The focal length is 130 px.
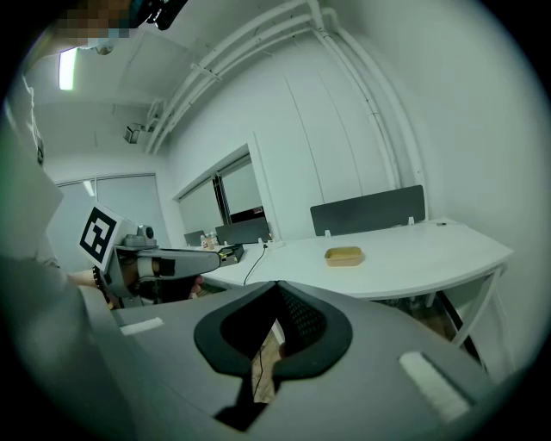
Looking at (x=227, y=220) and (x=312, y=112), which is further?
(x=227, y=220)

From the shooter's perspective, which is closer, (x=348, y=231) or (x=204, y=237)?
(x=348, y=231)

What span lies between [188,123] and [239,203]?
1.753 m

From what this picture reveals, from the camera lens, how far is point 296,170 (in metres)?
1.059

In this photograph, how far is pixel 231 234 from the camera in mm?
1449

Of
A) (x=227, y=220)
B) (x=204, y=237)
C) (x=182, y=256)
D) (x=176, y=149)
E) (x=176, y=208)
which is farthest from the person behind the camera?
(x=176, y=208)

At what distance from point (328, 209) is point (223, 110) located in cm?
169.1

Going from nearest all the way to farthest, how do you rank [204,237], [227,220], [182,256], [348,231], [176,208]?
[182,256]
[348,231]
[204,237]
[227,220]
[176,208]

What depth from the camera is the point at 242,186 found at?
1573mm

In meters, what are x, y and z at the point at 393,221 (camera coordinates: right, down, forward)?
(0.778, 0.022, 0.696)

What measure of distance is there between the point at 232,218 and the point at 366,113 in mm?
1854

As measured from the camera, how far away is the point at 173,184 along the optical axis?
2137 millimetres

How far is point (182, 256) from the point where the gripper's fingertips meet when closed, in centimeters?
11.2

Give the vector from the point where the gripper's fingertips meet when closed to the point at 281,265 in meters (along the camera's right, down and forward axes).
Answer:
(0.029, 0.217, 0.610)

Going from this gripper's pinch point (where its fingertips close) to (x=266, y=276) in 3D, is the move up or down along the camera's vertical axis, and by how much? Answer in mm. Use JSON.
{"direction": "down", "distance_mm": 249}

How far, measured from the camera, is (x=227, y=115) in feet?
4.131

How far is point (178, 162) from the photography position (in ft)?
6.322

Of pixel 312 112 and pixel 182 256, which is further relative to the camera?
pixel 312 112

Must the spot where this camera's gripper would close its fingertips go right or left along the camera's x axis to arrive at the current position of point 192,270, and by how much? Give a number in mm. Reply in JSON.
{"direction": "left", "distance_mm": 97}

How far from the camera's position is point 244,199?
5.232 ft

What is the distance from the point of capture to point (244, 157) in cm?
144.4

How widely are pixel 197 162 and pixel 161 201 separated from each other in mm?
1311

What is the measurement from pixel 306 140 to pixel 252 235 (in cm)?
100.0

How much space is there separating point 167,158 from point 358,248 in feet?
11.508

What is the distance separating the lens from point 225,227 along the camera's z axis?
4.840ft

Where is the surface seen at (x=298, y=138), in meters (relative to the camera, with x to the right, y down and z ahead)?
(0.178, -0.678, 0.991)

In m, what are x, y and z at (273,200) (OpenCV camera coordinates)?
(-0.036, -0.171, 1.213)
